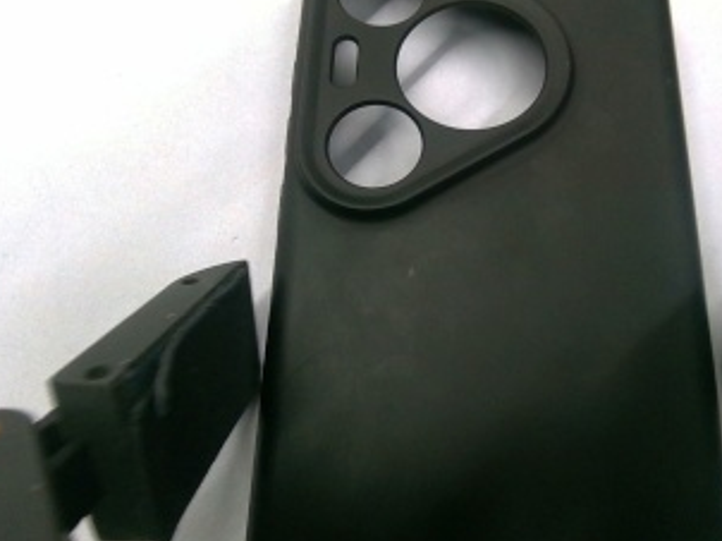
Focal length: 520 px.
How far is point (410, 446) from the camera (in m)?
0.078
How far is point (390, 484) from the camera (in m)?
0.077
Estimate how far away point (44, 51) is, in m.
0.119
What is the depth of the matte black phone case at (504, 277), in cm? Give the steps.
True span ≈ 7.1 cm
Edge pixels: (276, 277), (701, 277)
Span in the image = 701 - 276 = 425 px
Distance = focal length × true span / span in the image = 520 × 7.1 / 425 = 8.7 cm
